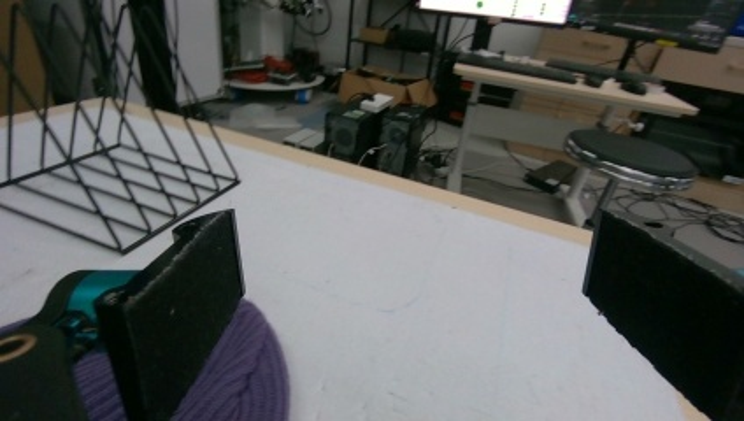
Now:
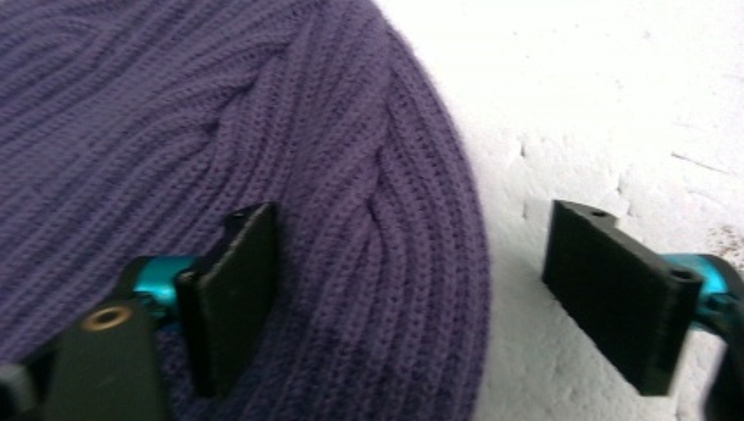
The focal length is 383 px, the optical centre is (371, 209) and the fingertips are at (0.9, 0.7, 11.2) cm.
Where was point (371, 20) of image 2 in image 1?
[261, 322]
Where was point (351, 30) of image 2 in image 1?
[252, 325]
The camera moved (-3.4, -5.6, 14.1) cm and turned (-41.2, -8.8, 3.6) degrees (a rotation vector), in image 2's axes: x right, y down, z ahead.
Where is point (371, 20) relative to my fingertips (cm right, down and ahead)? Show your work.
In image 1: (261, 322)
Lens distortion: small
Corrected for the turn = (261, 322) rotated by (41.2, 8.8, -3.6) degrees = (319, 38)
Shift in x = 319 - 371 = -52 px
Pixels from centre = 319 - 371 = -52 px
Depth = (focal length * move right - pixels from centre * move ahead) / shift = (383 * (-3.4) - (-52) * 14.1) / (-52) = (-1302.2 - (-733.2)) / (-52) = -569 / (-52) = 10.9 cm
Right of the camera = (x - centre x) * depth / focal length = (371 - 371) * 10.9 / 383 = 0.0 cm
Down from the camera = (y - centre y) * depth / focal length = (20 - 209) * 10.9 / 383 = -5.4 cm
From the fingertips = (right, down, depth) - fingertips = (0.0, -5.4, 10.9) - (0.9, 0.7, 11.2) = (-0.9, -6.1, -0.3) cm
Between the fingers? no
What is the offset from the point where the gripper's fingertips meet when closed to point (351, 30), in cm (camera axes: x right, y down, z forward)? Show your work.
In image 1: (252, 325)
Lens distortion: small
Corrected for the turn = (252, 325) rotated by (41.2, 8.8, -3.6) degrees = (311, 42)
Shift in x = 311 - 351 = -40 px
Pixels from centre = 311 - 371 = -60 px
Depth = (focal length * move right - pixels from centre * move ahead) / shift = (383 * (-3.4) - (-60) * 14.1) / (-40) = (-1302.2 - (-846)) / (-40) = -456.2 / (-40) = 11.4 cm
Right of the camera = (x - centre x) * depth / focal length = (351 - 371) * 11.4 / 383 = -0.6 cm
Down from the camera = (y - centre y) * depth / focal length = (30 - 209) * 11.4 / 383 = -5.3 cm
From the fingertips = (right, down, depth) - fingertips = (-0.6, -5.3, 11.4) - (0.9, 0.7, 11.2) = (-1.5, -6.0, 0.2) cm
Between the fingers? no
